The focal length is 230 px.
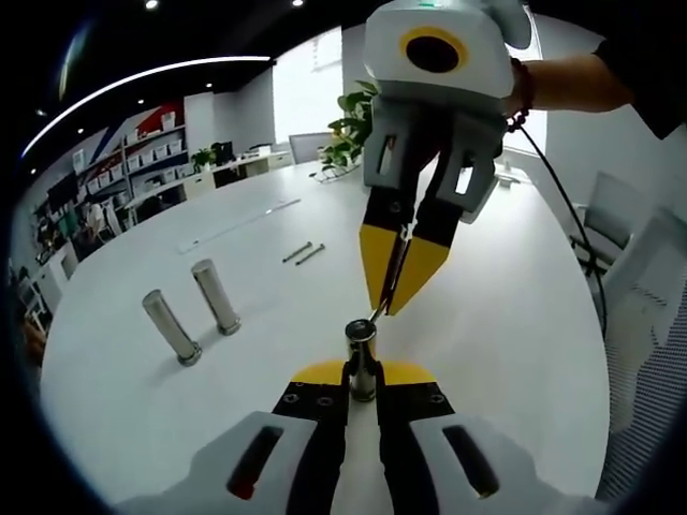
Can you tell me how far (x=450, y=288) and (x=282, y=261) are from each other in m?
0.194

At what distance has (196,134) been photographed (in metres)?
3.484

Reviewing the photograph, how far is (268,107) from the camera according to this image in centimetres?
349.7

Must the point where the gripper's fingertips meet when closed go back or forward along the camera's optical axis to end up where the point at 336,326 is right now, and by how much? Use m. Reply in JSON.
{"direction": "forward", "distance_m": 0.063}

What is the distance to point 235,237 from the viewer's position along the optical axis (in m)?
0.342

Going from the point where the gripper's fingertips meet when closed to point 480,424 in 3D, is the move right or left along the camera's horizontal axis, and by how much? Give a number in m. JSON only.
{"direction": "right", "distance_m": 0.036}

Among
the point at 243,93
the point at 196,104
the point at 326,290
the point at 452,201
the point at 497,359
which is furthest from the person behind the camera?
the point at 243,93

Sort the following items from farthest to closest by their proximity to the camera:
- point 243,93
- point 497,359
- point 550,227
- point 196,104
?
point 243,93, point 196,104, point 550,227, point 497,359

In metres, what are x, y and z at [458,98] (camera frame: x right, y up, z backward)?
(0.049, 0.081, -0.083)

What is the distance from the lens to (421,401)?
7.2 centimetres

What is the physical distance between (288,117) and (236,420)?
438.1 centimetres

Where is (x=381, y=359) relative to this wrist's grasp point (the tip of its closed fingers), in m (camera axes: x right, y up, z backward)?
(0.013, -0.011, -0.034)

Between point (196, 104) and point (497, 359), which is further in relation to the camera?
point (196, 104)

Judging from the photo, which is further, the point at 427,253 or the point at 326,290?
the point at 326,290

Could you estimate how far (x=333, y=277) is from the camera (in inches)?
9.37

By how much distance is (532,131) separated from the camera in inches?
56.81

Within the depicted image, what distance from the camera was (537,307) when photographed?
0.575 ft

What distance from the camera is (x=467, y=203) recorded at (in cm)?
10.6

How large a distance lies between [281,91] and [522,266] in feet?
15.099

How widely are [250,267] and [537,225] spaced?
51.9cm

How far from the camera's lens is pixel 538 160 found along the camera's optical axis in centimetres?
151.3

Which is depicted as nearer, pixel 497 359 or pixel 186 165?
pixel 497 359

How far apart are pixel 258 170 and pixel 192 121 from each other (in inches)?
107.35

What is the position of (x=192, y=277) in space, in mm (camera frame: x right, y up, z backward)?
(-221, -21, -244)

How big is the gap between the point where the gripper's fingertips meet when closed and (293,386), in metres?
0.046

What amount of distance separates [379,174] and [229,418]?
180 mm

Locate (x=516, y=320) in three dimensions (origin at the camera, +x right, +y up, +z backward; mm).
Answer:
(145, -54, -167)
